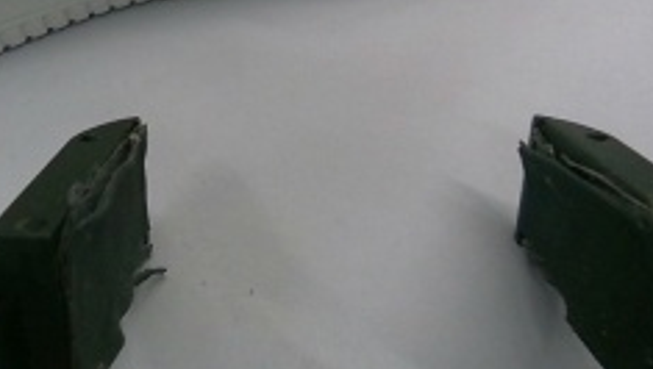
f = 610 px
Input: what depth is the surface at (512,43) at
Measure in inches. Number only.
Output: 5.4
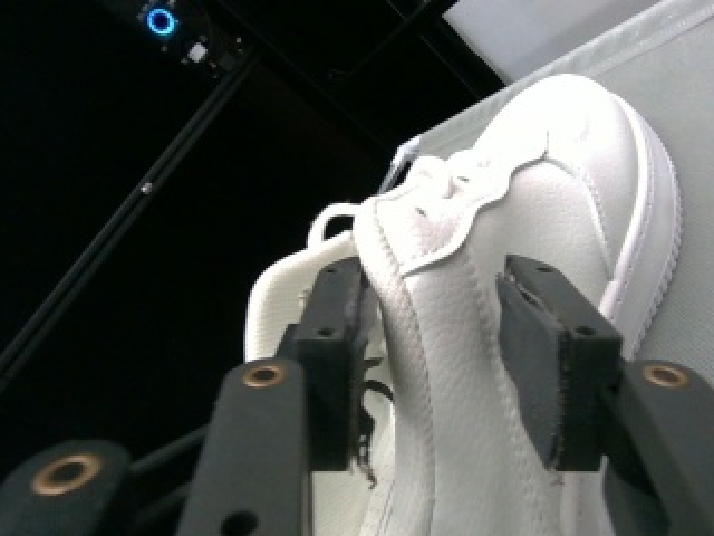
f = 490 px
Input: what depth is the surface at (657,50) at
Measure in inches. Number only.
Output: 9.2
